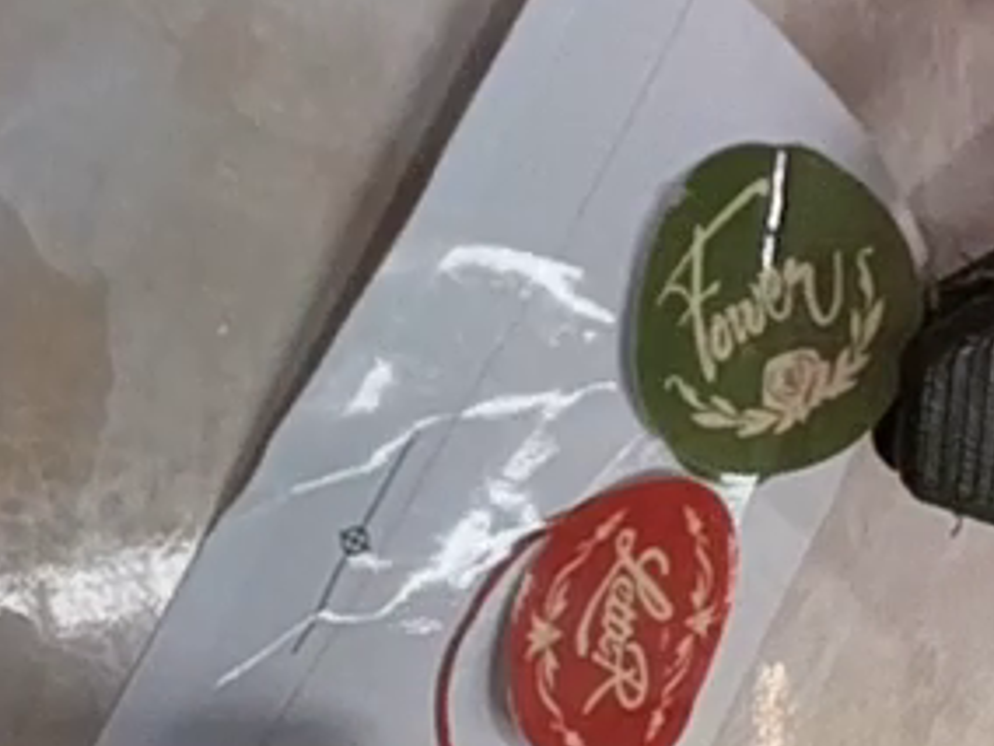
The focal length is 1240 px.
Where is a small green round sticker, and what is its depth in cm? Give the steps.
Pixel: (782, 288)
Endpoints: (761, 476), (791, 148)
Apparent span = √((791 - 761)² + (476 - 148)²) = 329 px
Real span ≈ 3.2 cm
Distance = focal length · real span / apparent span = 1240 · 3.2 / 329 = 12.1 cm
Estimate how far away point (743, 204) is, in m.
0.113
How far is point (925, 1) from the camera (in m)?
0.141
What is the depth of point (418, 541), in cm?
9.9
